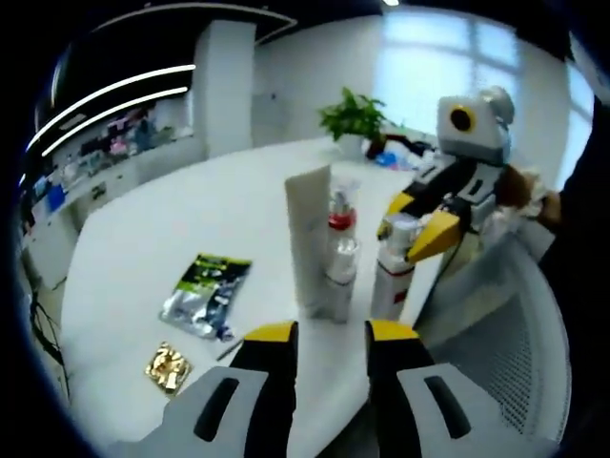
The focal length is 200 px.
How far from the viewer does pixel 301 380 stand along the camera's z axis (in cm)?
18.1

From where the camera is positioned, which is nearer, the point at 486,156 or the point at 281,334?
the point at 281,334

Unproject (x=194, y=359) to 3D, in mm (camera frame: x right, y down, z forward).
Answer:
(-161, 154, 177)

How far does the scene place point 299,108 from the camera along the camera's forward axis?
8.078ft

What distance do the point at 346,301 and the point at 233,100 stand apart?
9.515 feet

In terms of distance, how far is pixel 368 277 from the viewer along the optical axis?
321 mm

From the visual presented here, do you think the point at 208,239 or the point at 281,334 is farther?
the point at 208,239

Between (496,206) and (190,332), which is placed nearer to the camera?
(496,206)

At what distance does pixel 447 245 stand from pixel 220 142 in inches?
112.89

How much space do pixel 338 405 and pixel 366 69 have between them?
2.720 m

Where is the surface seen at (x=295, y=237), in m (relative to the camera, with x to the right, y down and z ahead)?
(-0.025, 0.002, 0.172)

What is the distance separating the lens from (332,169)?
798mm

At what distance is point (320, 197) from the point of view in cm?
17.7

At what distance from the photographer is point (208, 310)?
23.7 centimetres

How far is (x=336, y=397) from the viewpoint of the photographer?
165 mm

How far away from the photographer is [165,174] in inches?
34.40

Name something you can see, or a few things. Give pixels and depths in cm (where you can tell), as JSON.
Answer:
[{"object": "tall white tube", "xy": [309, 239], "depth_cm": 17.9}, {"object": "red band", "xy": [341, 221]}, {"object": "gold wrapper", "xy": [168, 366]}, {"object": "silver sachet", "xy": [205, 296], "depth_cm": 25.6}]

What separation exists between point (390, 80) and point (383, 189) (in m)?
1.978
